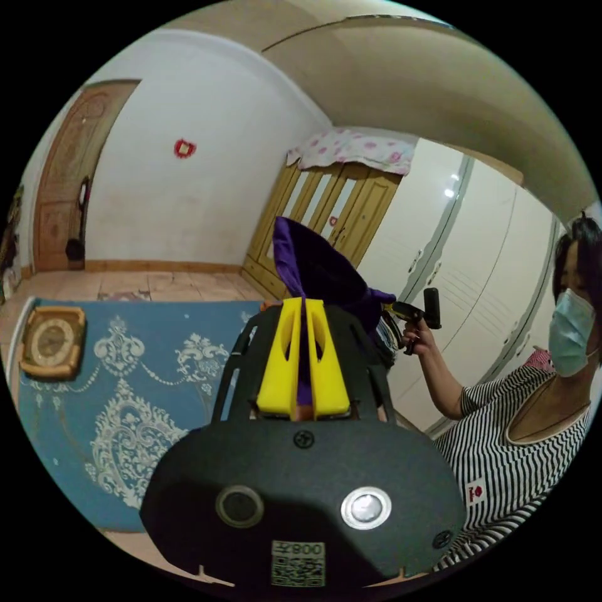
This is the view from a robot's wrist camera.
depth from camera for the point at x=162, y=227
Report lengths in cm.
164.1

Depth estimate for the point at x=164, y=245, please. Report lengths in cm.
178.5

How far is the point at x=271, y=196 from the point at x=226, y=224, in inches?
37.2

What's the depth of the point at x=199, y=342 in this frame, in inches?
30.4

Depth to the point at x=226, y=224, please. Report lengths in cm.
235.7

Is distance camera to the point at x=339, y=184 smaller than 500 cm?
Yes

